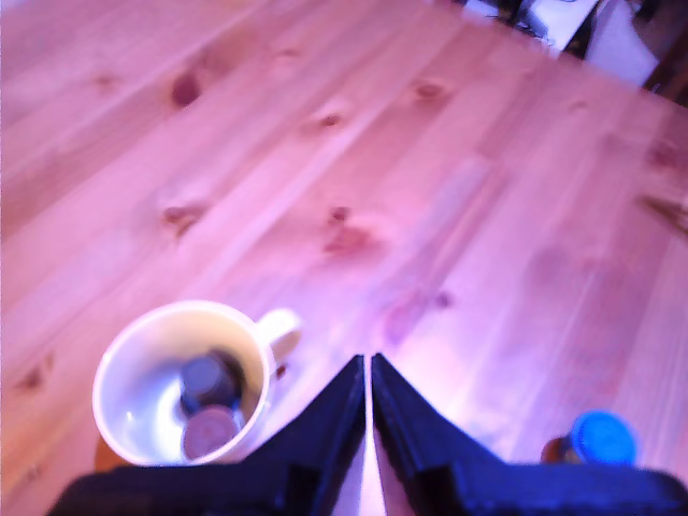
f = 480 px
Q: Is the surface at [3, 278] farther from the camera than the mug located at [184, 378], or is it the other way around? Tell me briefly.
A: My answer is the surface at [3, 278].
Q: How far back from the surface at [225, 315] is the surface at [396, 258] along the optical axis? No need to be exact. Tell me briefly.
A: 5 in farther.
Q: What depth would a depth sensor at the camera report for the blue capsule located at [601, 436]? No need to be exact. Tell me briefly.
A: 11 in.
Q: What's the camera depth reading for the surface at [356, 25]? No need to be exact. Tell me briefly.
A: The camera is 21 in from the surface at [356, 25].
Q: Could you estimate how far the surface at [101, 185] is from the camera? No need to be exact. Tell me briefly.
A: Its depth is about 15 in.
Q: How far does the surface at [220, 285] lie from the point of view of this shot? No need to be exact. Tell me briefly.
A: The depth is 14 in.
